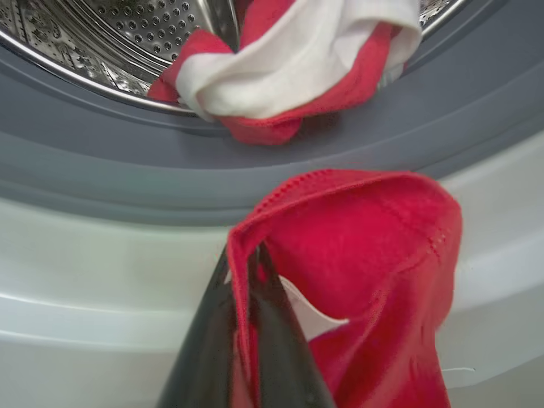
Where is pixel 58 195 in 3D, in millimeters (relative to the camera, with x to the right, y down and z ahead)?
(-91, -4, 111)

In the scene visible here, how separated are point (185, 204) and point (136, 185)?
22 millimetres

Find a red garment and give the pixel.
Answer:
[361, 243]

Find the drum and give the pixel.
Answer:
[118, 33]

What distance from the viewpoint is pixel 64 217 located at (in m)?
0.120

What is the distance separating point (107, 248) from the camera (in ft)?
0.430

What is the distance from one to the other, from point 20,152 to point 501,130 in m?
0.187

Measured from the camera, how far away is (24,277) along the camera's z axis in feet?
0.413

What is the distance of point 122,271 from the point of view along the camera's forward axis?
13.7 centimetres

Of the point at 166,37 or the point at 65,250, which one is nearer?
the point at 65,250

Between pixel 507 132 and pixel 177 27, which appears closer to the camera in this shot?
pixel 507 132

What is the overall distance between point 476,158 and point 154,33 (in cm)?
40.7

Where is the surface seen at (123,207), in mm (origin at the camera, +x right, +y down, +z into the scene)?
(-67, 1, 121)

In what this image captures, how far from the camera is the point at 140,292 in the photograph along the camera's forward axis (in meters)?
0.143

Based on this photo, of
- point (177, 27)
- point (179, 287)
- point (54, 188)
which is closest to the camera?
point (54, 188)

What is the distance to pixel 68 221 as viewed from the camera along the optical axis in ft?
0.397

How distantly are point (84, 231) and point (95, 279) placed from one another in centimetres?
2.9

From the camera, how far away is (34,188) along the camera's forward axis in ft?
0.350

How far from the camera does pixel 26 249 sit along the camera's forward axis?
122 millimetres
